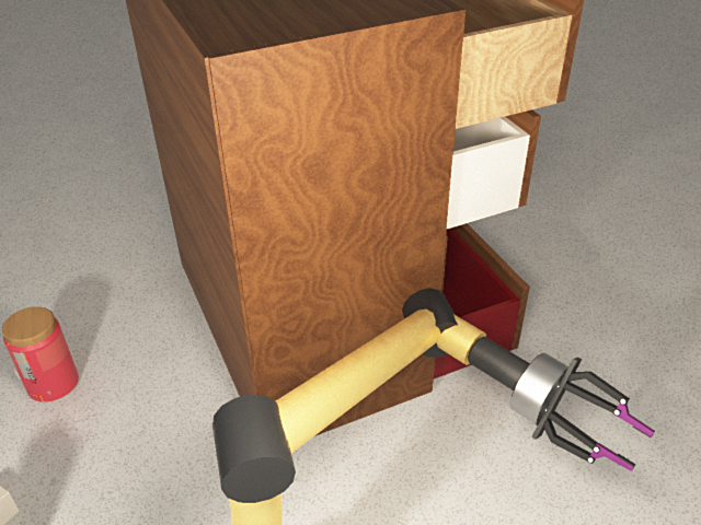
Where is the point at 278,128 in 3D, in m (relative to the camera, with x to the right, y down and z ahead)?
(-0.075, -0.140, 0.751)

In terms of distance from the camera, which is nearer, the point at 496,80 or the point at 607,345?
the point at 496,80

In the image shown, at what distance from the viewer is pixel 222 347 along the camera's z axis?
1172mm

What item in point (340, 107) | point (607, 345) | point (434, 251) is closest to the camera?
point (340, 107)

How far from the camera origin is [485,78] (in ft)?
2.780

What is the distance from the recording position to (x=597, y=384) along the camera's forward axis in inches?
33.51

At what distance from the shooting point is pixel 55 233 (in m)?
1.495

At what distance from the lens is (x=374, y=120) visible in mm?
796

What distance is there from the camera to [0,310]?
1317 millimetres

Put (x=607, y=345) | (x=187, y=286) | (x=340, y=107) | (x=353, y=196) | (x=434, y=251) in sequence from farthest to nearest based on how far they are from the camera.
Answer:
(x=187, y=286) → (x=607, y=345) → (x=434, y=251) → (x=353, y=196) → (x=340, y=107)

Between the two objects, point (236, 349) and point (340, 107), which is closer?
point (340, 107)

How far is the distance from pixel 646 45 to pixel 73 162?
167.9 cm

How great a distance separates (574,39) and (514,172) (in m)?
0.182

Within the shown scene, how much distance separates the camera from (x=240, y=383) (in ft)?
3.595

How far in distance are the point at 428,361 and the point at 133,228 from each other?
0.736m

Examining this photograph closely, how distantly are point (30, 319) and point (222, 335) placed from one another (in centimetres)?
28.9

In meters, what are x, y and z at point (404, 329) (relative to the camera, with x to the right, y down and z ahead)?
(0.066, 0.082, 0.881)

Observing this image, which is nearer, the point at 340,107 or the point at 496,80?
the point at 340,107

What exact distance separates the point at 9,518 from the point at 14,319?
0.287 meters

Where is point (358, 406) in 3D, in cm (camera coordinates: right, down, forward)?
(1.2, 21.8, 109.3)

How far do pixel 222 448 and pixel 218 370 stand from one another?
0.586 m

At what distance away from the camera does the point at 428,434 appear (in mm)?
1089

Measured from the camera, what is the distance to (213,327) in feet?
4.011
